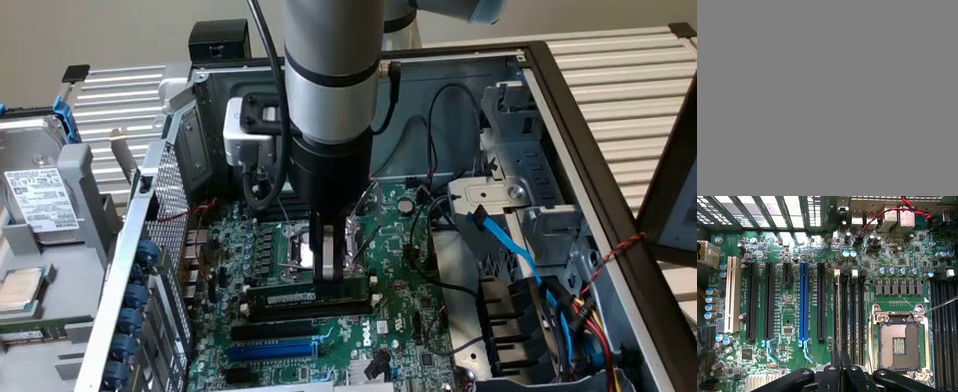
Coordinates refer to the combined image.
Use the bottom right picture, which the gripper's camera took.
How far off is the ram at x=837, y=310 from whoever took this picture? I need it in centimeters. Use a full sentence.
Relative to the camera, the ram at x=837, y=310 sits at a depth of 19.5 cm.
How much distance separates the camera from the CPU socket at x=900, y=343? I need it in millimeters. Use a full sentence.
Along the camera's viewing axis, the CPU socket at x=900, y=343 is 196 mm out.
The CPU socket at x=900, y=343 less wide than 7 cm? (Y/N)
Y.
